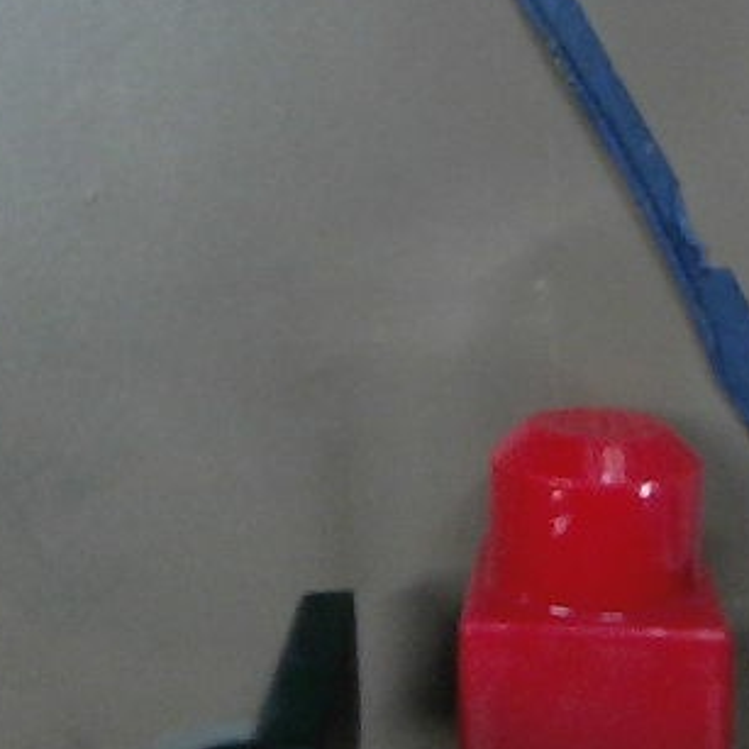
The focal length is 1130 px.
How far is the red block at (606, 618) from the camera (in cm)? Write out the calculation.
Physical span: about 3.0 cm
Endpoints: (462, 618), (723, 618)
Span in the image = 723 - 462 = 261 px
Depth = focal length * physical span / span in the image = 1130 * 3.0 / 261 = 13.0 cm
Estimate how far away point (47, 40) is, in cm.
15.8
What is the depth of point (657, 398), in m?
0.16
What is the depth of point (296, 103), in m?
0.16
